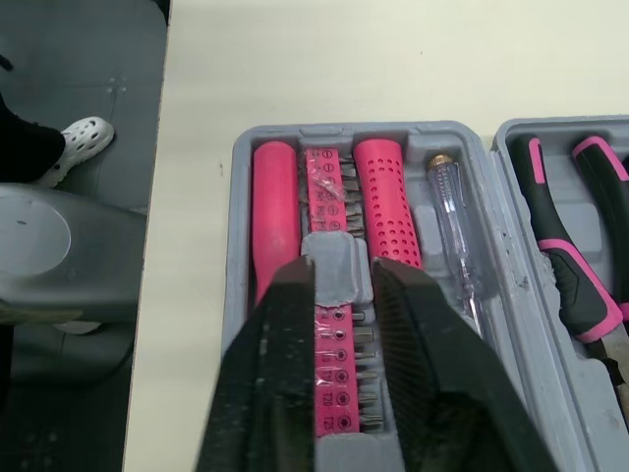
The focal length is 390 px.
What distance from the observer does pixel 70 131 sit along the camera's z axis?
101.9 centimetres

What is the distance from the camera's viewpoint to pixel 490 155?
182mm

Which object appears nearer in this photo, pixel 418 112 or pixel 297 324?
pixel 297 324

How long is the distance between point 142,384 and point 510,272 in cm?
15.6

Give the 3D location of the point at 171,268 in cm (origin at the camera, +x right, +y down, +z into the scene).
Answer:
(-6.8, 1.4, 18.1)

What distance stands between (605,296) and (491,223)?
0.165 ft

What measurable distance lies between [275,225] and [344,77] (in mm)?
124

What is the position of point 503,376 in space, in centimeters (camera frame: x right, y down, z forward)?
(2.8, 2.1, 5.8)

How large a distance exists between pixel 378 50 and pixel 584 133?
128 millimetres

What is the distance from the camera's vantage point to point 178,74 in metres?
0.240

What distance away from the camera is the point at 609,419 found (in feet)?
0.446

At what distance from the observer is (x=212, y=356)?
16.3 cm

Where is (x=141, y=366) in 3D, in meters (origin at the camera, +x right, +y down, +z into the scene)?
(-0.073, 0.053, 0.161)

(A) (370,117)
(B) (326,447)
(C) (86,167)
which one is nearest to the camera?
(B) (326,447)

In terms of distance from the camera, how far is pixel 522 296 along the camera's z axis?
0.499ft

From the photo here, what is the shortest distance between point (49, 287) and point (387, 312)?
0.824 ft

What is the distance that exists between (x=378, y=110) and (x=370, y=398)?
0.157 m

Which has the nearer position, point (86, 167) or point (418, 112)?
point (418, 112)

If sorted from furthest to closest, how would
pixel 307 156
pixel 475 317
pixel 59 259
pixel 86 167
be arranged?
pixel 86 167 > pixel 59 259 > pixel 307 156 > pixel 475 317

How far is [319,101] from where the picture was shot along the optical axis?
0.227 meters

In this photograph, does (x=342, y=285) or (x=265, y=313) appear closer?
(x=265, y=313)

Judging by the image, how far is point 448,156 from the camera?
0.188 metres

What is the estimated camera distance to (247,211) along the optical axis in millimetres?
171
